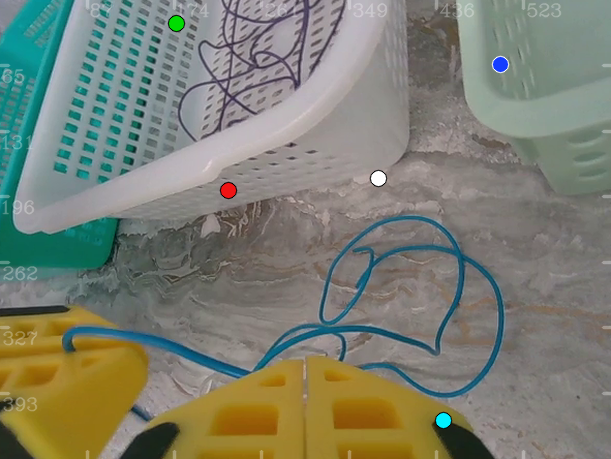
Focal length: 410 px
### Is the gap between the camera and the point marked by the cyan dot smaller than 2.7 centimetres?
No

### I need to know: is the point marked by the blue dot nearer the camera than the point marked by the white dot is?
Yes

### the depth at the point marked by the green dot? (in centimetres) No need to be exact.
35 centimetres.

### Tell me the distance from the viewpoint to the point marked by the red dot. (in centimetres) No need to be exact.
It's roughly 22 centimetres from the lens.

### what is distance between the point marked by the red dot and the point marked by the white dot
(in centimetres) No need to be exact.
Roughly 8 centimetres in a straight line.

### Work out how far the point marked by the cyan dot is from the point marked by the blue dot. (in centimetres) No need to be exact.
It comes to 10 centimetres.

